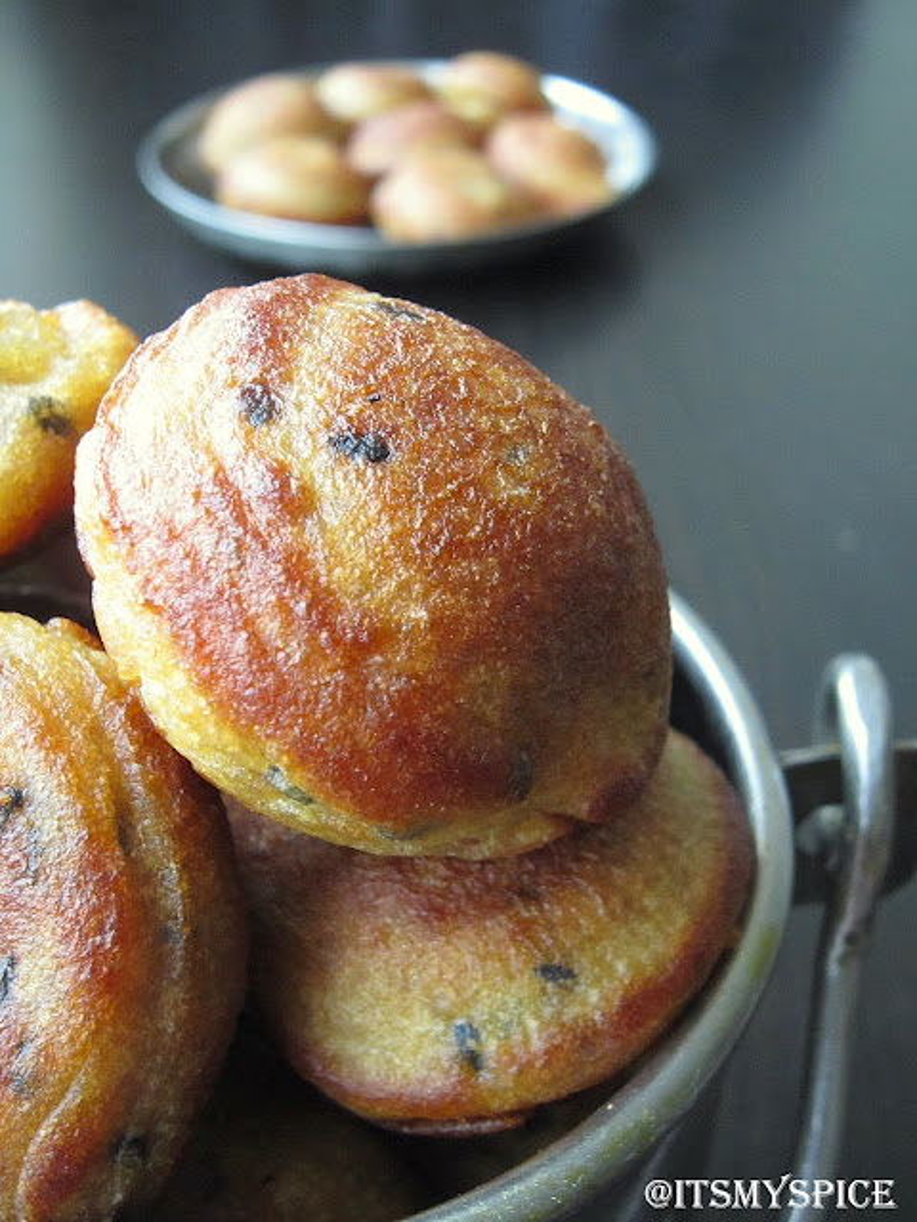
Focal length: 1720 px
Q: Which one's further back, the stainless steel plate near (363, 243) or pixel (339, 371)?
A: stainless steel plate near (363, 243)
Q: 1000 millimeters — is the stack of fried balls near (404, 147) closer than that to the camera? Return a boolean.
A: true
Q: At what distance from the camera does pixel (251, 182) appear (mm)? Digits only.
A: 571
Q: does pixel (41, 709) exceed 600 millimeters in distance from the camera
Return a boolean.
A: false
